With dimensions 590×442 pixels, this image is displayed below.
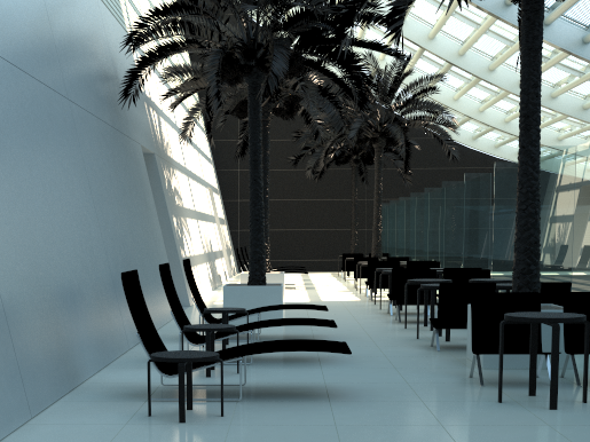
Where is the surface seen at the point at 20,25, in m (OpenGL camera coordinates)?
(-3.00, 2.10, -11.13)

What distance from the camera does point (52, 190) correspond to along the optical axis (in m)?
10.7

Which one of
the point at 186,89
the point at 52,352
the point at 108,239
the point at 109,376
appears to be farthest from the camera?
the point at 186,89

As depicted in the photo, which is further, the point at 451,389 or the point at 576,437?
the point at 451,389

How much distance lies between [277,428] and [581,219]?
7.36 meters

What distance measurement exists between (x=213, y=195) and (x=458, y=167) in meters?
10.9

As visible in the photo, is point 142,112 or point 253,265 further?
point 142,112

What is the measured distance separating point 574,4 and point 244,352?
14726mm

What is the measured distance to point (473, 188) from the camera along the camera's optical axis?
64.2 ft

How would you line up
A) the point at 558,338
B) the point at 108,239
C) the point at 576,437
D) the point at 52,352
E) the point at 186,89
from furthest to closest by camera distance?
the point at 186,89 → the point at 108,239 → the point at 52,352 → the point at 558,338 → the point at 576,437

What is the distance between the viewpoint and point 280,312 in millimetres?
16694

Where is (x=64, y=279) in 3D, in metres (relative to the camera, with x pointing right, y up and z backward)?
(-2.37, -0.61, -10.22)

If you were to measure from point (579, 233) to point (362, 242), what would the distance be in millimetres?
28382

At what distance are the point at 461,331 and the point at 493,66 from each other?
49.2 ft

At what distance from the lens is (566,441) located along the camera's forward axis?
706 centimetres

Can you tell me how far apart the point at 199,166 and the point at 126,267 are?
1939 cm

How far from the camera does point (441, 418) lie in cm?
795

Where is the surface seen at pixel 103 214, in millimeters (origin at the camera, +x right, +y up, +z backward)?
(-2563, 77, -13405)

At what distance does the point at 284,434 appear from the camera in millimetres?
7264

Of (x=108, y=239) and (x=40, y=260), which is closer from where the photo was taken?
(x=40, y=260)

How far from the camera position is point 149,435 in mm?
7196

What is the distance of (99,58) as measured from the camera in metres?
16.4

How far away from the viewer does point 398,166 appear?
4202 cm
